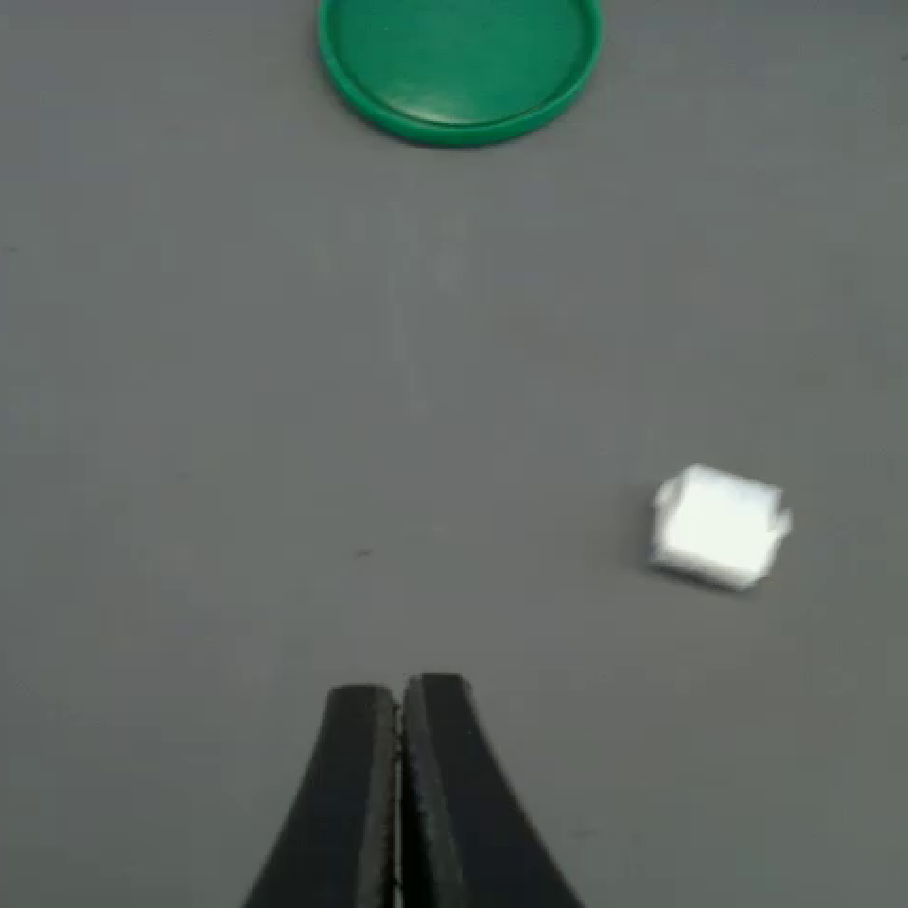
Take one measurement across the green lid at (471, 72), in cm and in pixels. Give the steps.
Real size ≈ 7.9 cm
Opposite edges: (330, 72), (589, 72)
Size in the image = 589 - 330 = 259 px
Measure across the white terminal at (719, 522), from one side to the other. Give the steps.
Real size ≈ 2.7 cm
Opposite edges: (702, 577), (734, 476)
Size in the image = √((734 - 702)² + (577 - 476)²) = 106 px
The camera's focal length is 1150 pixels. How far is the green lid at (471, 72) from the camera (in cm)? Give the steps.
Depth = focal length · real size / size in the image = 1150 · 7.9 / 259 = 35.1 cm
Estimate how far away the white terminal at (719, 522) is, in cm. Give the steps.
Depth = focal length · real size / size in the image = 1150 · 2.7 / 106 = 29.3 cm
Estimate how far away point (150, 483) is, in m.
0.31
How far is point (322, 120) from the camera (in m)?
0.35
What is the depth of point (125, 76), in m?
0.36
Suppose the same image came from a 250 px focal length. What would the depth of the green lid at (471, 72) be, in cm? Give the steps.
Depth = focal length · real size / size in the image = 250 · 7.9 / 259 = 7.6 cm
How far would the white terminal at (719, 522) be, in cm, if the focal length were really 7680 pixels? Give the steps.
Depth = focal length · real size / size in the image = 7680 · 2.7 / 106 = 195.6 cm
